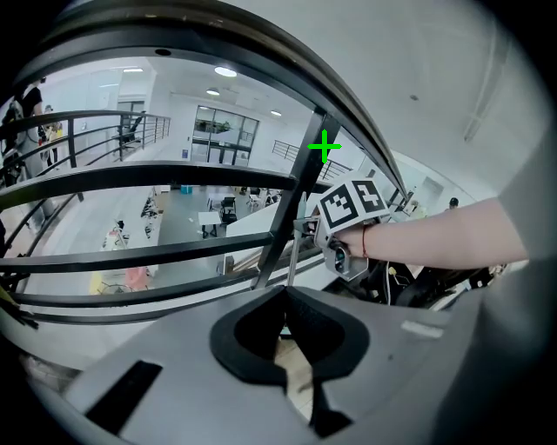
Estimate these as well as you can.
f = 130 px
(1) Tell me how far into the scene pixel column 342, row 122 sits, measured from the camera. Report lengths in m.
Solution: Approx. 0.233 meters.
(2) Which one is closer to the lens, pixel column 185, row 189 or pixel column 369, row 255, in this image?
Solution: Pixel column 369, row 255.
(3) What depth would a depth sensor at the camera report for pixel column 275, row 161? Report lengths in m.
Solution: Approx. 6.262 meters.
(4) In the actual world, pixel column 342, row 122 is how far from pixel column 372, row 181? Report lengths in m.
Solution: Approx. 0.162 meters.
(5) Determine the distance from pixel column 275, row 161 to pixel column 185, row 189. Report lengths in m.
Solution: Approx. 4.393 meters.
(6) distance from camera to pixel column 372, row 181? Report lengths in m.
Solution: Approx. 0.178 meters.
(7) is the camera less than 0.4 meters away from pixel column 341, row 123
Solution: Yes.
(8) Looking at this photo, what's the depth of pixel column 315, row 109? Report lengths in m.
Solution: Approx. 0.209 meters.
